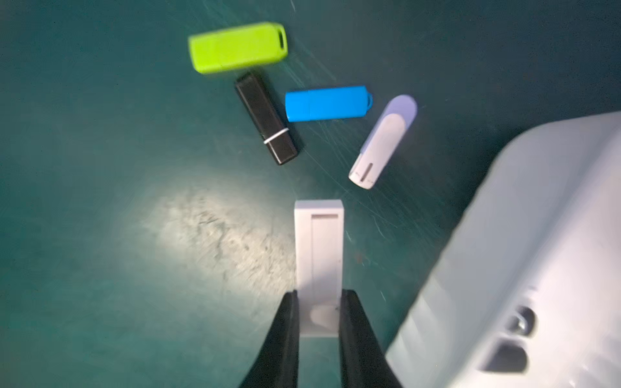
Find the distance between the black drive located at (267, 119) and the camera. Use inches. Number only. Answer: 5.6
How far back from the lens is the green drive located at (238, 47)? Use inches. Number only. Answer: 5.3
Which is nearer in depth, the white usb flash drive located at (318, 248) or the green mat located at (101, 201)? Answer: white usb flash drive
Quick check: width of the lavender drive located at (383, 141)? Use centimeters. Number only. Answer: 1.9
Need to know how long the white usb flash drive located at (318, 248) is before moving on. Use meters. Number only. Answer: 0.052
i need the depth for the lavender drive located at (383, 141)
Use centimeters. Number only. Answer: 14.3
